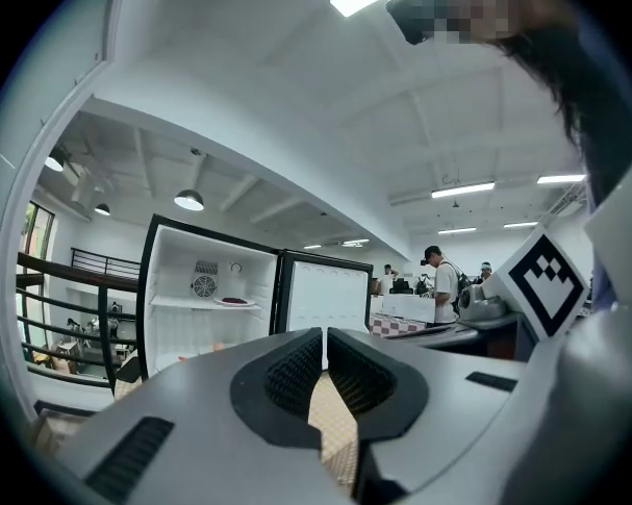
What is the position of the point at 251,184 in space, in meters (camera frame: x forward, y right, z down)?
(3.607, -1.624, -1.687)

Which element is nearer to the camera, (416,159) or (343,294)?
(343,294)

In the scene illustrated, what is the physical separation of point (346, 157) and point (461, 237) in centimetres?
523.9

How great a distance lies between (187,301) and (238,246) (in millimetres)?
256

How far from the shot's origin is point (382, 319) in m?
1.520

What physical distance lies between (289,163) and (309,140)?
0.665 meters

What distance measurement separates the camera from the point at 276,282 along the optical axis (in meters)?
0.558

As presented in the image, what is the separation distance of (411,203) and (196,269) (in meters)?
4.886

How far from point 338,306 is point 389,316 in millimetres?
1366

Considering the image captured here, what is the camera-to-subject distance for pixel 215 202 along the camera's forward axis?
441.2 centimetres

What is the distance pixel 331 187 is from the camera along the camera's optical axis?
2.203 m

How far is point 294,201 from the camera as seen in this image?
403.0 cm

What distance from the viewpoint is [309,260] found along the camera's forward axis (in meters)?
0.576

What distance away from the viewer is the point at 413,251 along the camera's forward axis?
212.82 inches

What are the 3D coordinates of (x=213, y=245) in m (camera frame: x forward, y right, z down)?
(0.429, -0.307, -0.021)

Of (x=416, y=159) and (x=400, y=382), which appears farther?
(x=416, y=159)

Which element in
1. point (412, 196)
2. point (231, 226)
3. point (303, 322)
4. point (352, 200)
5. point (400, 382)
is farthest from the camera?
point (231, 226)

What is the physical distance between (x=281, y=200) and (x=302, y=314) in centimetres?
413.2

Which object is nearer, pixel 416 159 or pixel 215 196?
pixel 416 159

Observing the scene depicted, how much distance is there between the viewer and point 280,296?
51.6 cm

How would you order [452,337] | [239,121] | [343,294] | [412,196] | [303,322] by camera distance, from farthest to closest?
[412,196], [239,121], [343,294], [303,322], [452,337]

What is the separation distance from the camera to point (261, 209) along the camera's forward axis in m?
4.761

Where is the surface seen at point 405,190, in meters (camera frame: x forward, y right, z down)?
(3.624, 2.357, -1.656)
